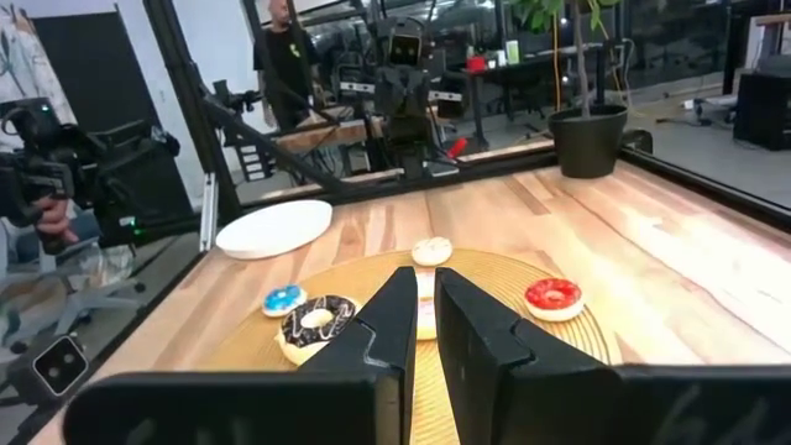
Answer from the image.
Prompt: If the small cream donut located at (433,251) were slid straight toward the chocolate sprinkled donut located at (300,335), would it move left or right across the image?
Response: left

Prompt: Measuring horizontal pixel position from the image's left edge, is the chocolate sprinkled donut located at (300,335) farther from that edge than the small cream donut located at (433,251)?
Response: no

